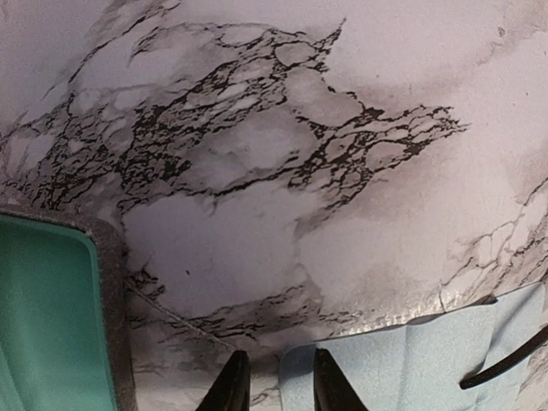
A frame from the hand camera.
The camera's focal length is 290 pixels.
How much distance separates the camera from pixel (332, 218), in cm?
Pixel (332, 218) sits about 9.0 cm away.
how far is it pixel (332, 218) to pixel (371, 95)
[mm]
I get 42 mm.
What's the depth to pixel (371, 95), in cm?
Maybe 8.7 cm.
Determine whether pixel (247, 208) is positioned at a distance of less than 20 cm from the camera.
yes
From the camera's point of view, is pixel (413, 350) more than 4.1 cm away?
yes
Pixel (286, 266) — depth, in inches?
About 3.6 in from the camera.
